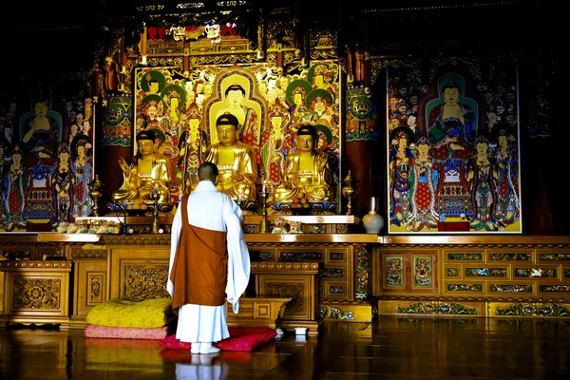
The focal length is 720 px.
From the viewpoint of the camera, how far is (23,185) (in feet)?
30.8

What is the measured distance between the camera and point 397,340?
5.59 m

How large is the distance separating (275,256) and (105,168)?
9.49ft

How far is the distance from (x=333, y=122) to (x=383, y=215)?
1.32 m

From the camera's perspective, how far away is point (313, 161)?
862 centimetres

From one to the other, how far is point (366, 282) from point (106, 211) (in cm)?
353

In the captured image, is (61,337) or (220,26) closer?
(61,337)

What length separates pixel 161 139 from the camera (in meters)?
9.35

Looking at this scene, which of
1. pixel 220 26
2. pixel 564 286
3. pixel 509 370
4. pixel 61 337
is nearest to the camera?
pixel 509 370

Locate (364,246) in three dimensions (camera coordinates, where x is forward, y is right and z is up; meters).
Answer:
(7.36, 0.81, -0.58)

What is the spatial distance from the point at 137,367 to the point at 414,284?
4.60 metres

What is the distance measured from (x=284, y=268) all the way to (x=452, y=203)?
3.05 m

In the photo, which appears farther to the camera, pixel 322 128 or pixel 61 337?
pixel 322 128

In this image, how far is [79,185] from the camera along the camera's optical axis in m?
9.27

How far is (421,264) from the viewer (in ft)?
27.0

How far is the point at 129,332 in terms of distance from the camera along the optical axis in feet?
18.4

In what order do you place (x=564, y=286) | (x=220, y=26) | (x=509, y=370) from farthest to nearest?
(x=220, y=26), (x=564, y=286), (x=509, y=370)

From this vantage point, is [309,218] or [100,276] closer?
[100,276]

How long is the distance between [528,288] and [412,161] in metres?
1.95

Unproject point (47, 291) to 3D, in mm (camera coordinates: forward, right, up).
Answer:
(6406, -2109, -900)

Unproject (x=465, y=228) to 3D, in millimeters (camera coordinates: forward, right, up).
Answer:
(8344, 2097, -446)

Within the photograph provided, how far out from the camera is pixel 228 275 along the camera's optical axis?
16.7 ft

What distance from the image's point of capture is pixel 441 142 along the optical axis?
8.55 meters
